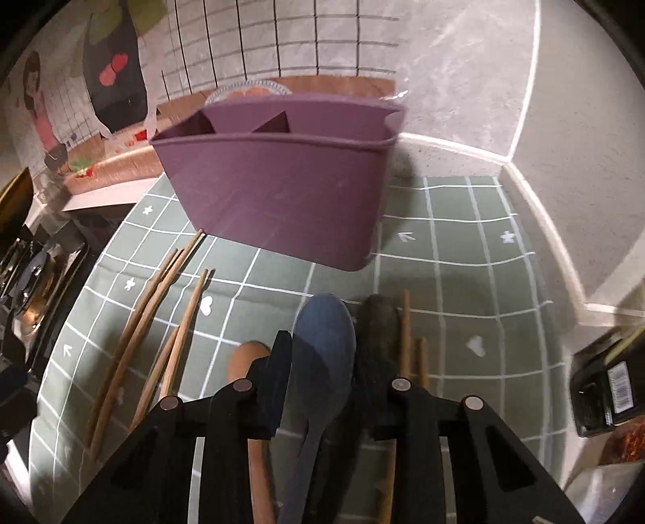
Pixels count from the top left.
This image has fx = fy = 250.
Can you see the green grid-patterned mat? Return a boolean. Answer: true
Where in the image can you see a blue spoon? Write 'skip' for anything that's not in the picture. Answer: [323, 343]
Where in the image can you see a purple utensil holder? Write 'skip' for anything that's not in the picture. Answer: [278, 181]
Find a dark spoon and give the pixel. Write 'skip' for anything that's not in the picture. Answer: [379, 319]
